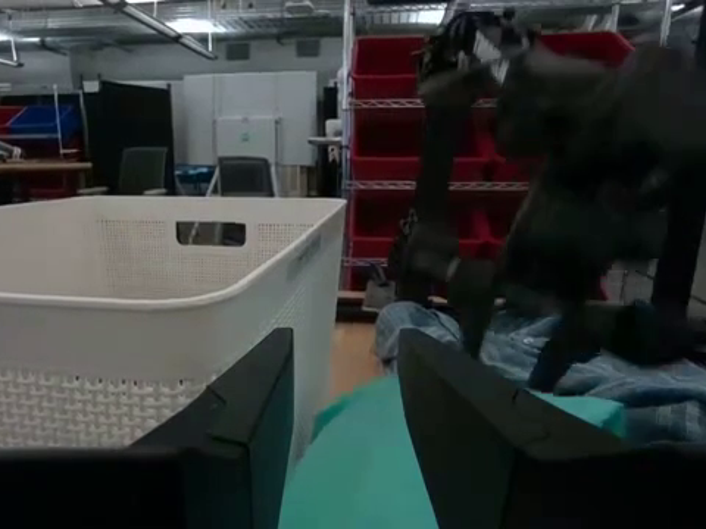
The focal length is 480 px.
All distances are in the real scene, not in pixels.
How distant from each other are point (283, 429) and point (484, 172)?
2.116m

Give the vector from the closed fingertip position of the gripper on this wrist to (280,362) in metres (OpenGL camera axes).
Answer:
(-0.013, 0.003, 0.026)

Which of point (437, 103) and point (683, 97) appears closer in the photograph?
point (683, 97)

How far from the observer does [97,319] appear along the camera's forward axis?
12.8 cm

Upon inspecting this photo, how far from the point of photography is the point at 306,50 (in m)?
5.057

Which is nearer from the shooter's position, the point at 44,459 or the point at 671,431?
the point at 44,459

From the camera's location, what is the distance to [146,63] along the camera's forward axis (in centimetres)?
507.3

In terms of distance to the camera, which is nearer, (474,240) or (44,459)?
(44,459)

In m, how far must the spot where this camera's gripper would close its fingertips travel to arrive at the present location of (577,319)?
0.256

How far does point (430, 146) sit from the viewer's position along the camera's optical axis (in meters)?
0.643

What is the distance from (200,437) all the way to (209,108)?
17.748ft

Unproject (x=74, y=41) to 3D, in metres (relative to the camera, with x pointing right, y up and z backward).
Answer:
(-3.077, 2.464, -4.980)

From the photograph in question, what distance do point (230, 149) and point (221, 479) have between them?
5.224m

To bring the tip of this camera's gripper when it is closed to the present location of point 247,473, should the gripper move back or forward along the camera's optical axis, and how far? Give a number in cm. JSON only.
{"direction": "back", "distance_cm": 5.4}

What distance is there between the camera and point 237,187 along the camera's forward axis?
3.742m

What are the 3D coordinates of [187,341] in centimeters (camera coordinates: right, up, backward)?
(-4.8, -2.2, -13.3)

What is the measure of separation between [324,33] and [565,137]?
5.267 metres

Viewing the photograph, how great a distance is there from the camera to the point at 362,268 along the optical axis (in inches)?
85.87

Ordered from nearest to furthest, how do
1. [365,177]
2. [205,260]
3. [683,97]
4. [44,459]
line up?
[44,459] → [683,97] → [205,260] → [365,177]

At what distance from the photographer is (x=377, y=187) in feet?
6.659

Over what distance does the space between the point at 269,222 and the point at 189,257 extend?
0.098 metres

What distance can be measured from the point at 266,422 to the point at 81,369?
0.096m

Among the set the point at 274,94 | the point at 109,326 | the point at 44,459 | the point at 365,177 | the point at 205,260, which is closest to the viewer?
the point at 44,459

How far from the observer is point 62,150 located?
379.9 centimetres

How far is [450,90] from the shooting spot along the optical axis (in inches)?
22.80

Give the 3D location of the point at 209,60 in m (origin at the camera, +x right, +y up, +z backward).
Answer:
(-1.561, 2.211, -5.049)

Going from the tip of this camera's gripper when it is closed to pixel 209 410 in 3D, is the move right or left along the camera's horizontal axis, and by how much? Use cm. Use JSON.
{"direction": "left", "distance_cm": 2.0}
